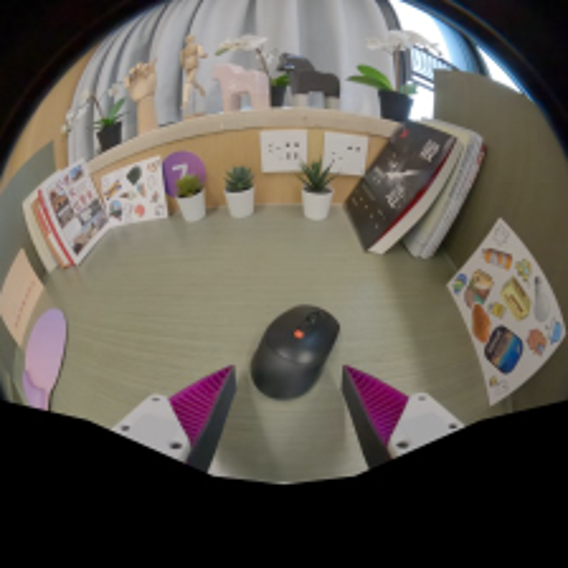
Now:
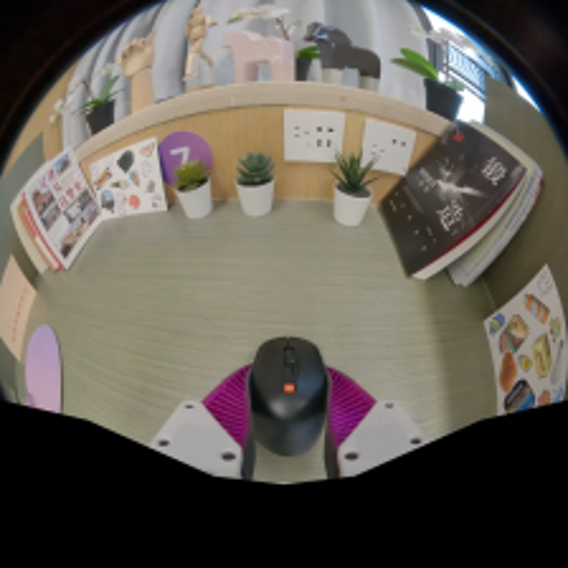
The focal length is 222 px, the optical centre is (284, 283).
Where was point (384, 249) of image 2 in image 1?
[345, 235]
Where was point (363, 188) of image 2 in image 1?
[324, 187]
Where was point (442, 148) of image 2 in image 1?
[392, 146]
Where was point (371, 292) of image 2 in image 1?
[332, 263]
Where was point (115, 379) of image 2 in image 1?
[118, 337]
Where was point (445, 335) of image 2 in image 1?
[404, 293]
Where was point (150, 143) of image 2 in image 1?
[156, 160]
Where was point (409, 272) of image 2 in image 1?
[366, 248]
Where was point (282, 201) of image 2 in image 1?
[262, 206]
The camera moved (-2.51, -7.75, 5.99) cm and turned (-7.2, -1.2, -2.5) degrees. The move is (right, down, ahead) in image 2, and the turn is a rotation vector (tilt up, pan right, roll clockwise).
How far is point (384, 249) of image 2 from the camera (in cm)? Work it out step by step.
In image 1: (345, 235)
Lens distortion: too large to triangulate
Estimated depth ≈ 30.0 cm
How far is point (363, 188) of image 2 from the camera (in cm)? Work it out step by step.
In image 1: (324, 187)
Lens distortion: too large to triangulate
Estimated depth ≈ 29.9 cm
